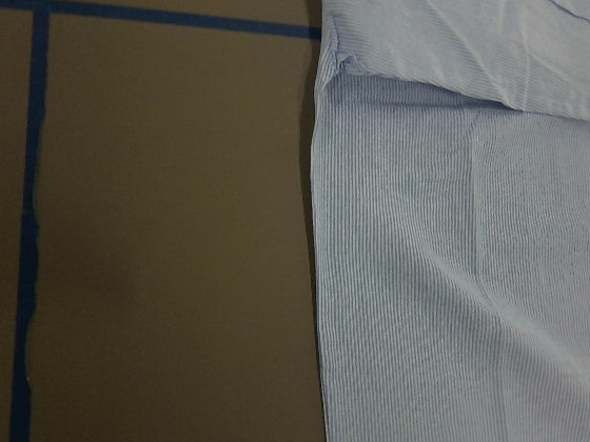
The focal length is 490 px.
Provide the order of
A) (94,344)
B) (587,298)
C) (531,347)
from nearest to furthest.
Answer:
(94,344)
(531,347)
(587,298)

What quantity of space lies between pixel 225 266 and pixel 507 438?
0.225 meters

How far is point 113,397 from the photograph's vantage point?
27.7 centimetres

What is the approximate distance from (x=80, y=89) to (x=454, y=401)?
1.036ft

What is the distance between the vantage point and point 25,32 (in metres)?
0.304

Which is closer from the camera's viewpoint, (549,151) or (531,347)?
(531,347)

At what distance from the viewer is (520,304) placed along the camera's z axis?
0.354 meters

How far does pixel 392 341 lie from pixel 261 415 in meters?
0.096

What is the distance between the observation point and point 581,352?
36.1cm

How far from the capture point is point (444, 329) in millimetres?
332

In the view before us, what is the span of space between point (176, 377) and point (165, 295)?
0.048 meters

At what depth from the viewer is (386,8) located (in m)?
0.354

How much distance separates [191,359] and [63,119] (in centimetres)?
16.6

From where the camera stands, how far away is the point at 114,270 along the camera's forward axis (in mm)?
288

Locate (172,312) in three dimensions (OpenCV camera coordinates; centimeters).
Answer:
(-7.3, 5.4, 29.2)

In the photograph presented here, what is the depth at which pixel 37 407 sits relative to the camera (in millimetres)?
267

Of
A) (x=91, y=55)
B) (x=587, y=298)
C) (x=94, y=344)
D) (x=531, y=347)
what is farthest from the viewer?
(x=587, y=298)

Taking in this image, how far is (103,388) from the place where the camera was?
27.6 cm

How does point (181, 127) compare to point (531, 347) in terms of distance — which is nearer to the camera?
point (181, 127)

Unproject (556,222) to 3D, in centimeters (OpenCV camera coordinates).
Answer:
(20.4, 0.1, 38.2)

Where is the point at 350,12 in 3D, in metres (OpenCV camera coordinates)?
(0.039, -0.146, 0.340)

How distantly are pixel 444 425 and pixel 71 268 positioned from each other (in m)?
0.255

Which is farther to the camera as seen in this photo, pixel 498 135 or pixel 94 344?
pixel 498 135
